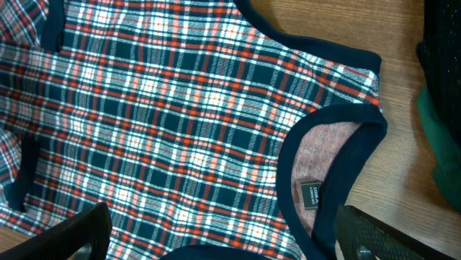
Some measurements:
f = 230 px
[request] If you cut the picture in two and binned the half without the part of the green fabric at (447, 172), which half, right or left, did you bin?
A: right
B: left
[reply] B
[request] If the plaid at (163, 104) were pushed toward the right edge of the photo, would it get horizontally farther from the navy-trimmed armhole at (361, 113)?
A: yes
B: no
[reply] B
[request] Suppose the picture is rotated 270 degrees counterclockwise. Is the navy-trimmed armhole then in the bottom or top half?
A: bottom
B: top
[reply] A
